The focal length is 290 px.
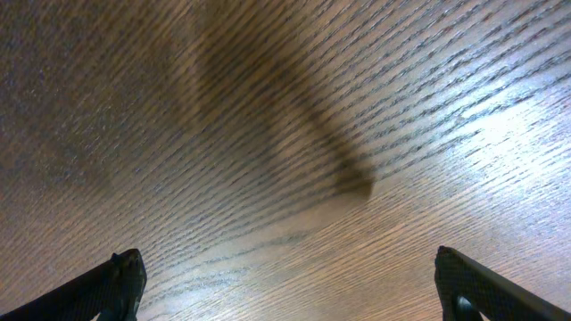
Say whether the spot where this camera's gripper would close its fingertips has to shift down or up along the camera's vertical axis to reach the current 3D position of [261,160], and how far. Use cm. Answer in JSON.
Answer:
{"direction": "up", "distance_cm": 3.4}

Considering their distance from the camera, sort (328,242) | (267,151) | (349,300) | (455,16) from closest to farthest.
(455,16) < (267,151) < (328,242) < (349,300)

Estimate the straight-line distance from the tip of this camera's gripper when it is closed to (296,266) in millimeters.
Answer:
48

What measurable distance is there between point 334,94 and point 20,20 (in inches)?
3.95

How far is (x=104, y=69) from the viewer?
0.095m

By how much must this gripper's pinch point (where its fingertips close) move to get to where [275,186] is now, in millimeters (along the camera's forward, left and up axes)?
(21, 3, 24)

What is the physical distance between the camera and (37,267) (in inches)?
5.83

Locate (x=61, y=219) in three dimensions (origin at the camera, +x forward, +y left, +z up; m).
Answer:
(0.131, 0.101, -0.028)

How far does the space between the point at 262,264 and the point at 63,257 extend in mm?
100

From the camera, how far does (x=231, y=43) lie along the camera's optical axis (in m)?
0.089

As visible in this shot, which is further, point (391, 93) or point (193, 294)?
point (193, 294)

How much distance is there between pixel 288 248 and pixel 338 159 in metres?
0.051

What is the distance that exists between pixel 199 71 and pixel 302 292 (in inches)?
4.61

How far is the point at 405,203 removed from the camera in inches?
4.63

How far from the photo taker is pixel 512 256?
130mm

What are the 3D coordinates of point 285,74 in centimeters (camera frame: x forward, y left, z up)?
(9.4, -0.1, 2.7)

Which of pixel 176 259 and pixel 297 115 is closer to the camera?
pixel 297 115

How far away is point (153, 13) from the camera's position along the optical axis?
86mm

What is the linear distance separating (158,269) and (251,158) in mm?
83

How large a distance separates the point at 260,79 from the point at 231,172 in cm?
3.8

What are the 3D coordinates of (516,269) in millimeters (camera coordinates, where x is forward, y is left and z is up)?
(135, -110, -52)

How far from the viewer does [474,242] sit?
127 mm

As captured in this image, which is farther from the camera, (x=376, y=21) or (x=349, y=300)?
(x=349, y=300)

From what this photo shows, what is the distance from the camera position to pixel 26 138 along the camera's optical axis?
0.110 metres

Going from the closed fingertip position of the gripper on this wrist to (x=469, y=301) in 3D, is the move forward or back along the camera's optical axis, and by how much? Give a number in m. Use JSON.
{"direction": "back", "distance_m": 0.022}

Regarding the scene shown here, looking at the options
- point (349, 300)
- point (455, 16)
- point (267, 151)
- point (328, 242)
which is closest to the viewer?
point (455, 16)

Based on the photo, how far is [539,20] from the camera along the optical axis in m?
0.083
